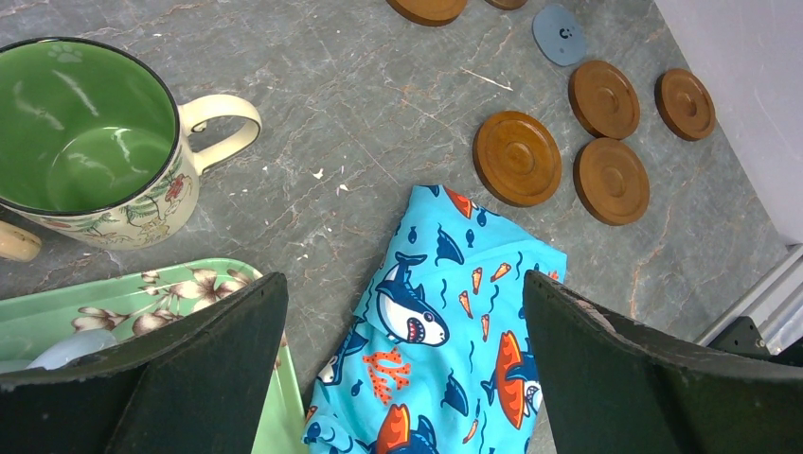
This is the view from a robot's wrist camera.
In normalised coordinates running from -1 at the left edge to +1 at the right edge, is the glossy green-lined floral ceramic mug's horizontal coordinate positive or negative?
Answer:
negative
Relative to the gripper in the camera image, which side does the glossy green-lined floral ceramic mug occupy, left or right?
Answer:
left
